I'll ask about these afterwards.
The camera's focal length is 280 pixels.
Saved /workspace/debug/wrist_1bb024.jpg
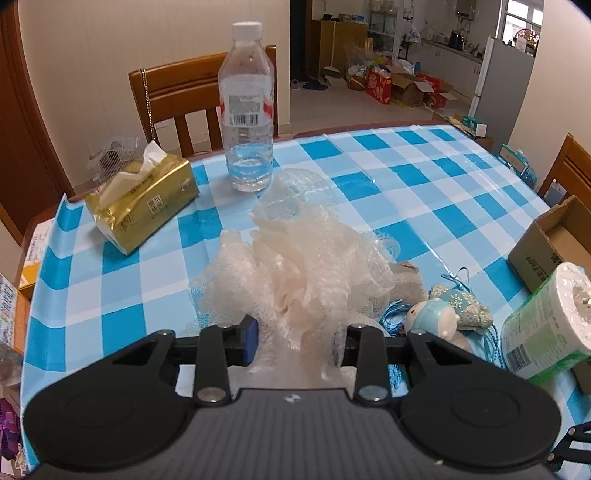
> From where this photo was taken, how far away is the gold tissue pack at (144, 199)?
approximately 28.8 cm
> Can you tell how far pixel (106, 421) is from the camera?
approximately 4.2 cm
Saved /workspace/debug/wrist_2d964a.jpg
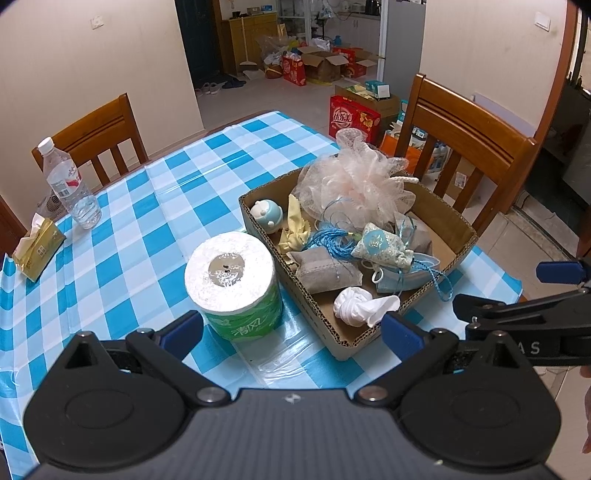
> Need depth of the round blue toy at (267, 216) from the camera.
approximately 37.9 cm
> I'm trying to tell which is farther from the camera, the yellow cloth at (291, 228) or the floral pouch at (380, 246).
the yellow cloth
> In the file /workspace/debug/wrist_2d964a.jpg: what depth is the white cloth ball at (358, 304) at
approximately 29.8 cm
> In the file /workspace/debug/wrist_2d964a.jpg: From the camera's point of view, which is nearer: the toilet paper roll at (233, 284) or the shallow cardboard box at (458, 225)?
the toilet paper roll
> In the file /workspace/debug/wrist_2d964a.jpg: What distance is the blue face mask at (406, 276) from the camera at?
approximately 31.7 cm
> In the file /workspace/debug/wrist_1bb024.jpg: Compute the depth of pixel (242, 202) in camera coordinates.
approximately 35.8 cm
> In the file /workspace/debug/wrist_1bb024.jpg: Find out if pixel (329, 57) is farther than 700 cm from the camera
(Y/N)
N
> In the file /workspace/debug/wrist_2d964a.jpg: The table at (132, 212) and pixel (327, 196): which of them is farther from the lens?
the table at (132, 212)
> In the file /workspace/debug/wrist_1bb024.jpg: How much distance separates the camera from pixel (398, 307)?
approximately 25.0 cm
